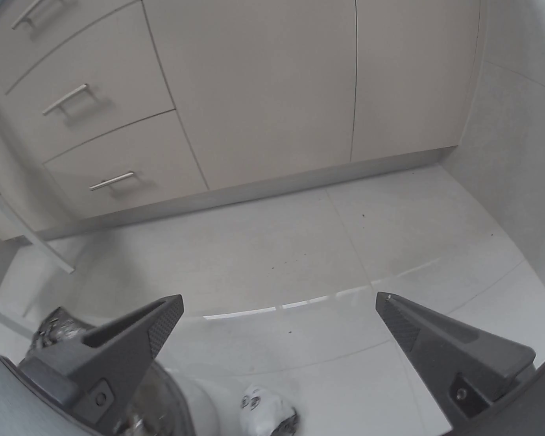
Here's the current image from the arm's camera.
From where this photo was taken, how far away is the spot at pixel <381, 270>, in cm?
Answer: approximately 42.3 cm
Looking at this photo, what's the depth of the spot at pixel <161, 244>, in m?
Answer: approximately 0.564 m
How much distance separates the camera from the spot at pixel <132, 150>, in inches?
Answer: approximately 15.7 in
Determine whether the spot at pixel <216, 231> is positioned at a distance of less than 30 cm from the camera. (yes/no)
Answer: no
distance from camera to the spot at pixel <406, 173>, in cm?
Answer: approximately 61.7 cm
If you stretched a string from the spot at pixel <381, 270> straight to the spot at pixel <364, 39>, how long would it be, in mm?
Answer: approximately 489 mm
